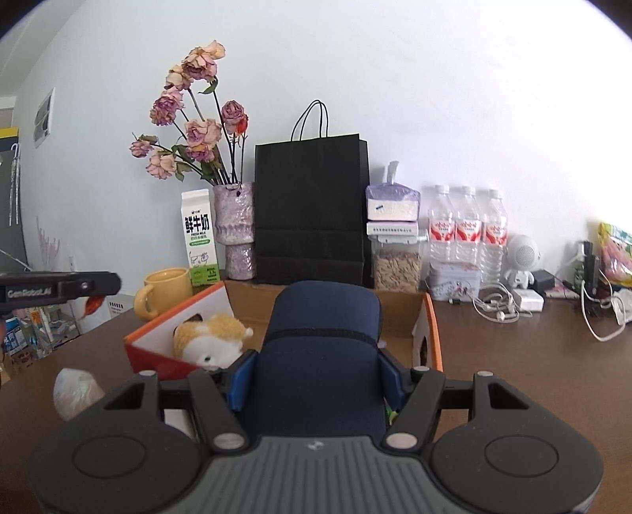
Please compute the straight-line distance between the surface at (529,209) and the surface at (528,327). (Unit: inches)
12.4 inches
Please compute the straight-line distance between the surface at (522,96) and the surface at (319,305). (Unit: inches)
28.8 inches
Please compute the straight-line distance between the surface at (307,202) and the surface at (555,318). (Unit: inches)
22.2 inches
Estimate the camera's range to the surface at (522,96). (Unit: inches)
17.9 inches
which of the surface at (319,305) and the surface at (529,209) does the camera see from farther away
the surface at (529,209)
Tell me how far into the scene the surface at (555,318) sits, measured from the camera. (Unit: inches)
16.5 inches
